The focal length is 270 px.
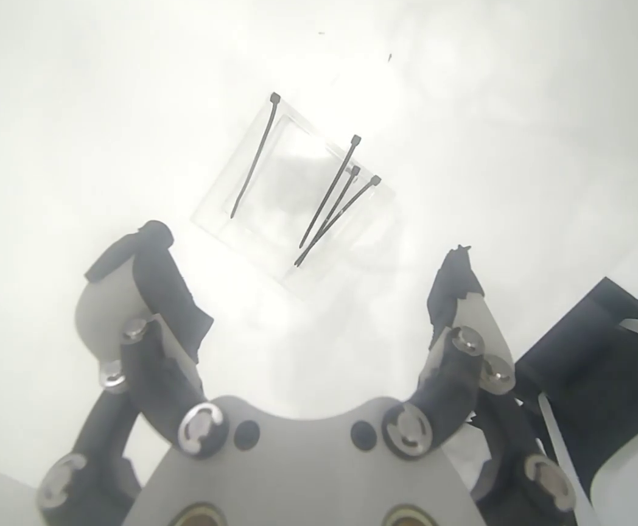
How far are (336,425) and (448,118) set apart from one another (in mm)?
202

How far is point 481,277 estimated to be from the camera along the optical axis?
0.735 ft

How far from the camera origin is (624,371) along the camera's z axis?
47.7cm

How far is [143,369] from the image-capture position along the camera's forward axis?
2.86 inches

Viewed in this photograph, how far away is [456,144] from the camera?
190mm

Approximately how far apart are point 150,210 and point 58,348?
175 millimetres

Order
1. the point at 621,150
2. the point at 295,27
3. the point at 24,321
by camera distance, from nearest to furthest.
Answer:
the point at 295,27 → the point at 621,150 → the point at 24,321

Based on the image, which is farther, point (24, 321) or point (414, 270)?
point (24, 321)

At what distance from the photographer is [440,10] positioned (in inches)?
6.41

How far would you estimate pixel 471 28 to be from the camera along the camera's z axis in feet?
0.544

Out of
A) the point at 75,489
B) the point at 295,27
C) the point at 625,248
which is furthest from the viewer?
the point at 625,248

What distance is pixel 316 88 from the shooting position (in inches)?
7.06

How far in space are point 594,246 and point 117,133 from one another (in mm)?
369

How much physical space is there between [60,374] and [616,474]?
49.4 cm

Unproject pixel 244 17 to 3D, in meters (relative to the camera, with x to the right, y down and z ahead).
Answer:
(-0.050, -0.163, 0.165)

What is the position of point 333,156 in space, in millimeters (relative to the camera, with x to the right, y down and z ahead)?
(10, -80, 194)

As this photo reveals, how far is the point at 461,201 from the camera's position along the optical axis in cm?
20.4

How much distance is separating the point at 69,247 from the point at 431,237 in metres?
0.301

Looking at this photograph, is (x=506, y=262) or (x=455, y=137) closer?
(x=455, y=137)

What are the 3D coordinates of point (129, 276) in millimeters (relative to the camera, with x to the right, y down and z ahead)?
(-60, 4, 84)

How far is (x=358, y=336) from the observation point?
0.810 feet

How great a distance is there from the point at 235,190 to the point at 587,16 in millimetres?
255
